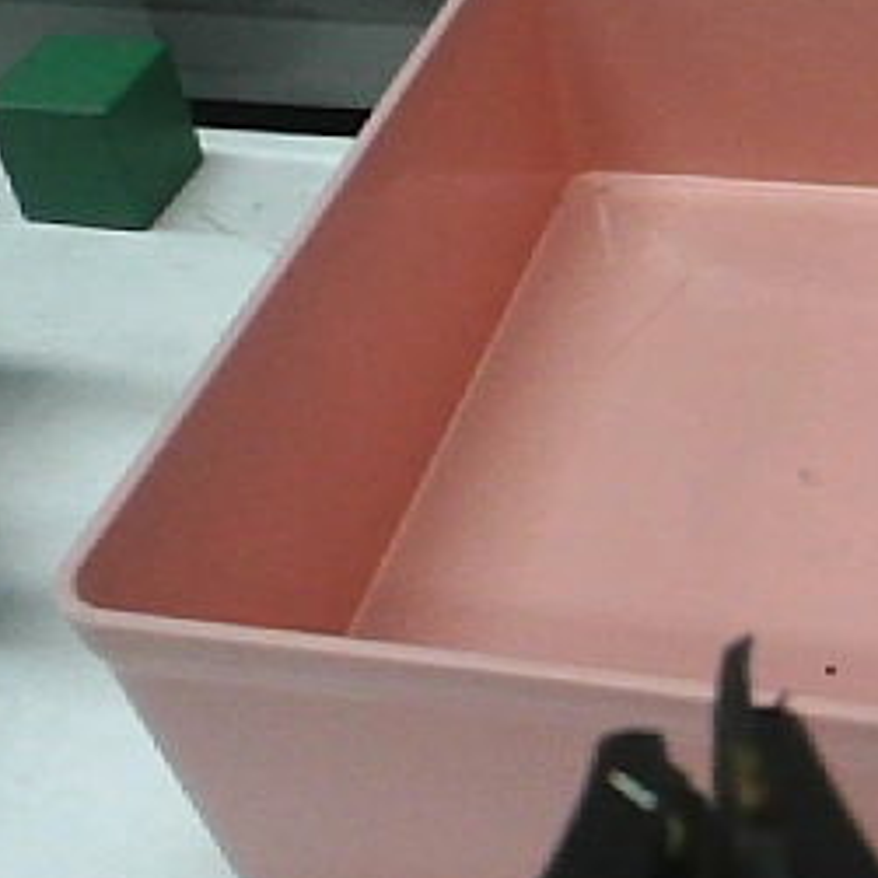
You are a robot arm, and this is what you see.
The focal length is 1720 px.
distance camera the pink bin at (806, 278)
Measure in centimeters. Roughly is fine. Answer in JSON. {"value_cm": 56}
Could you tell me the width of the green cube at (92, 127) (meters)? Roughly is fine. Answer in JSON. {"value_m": 0.07}
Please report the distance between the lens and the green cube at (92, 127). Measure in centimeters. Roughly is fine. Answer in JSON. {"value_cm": 59}
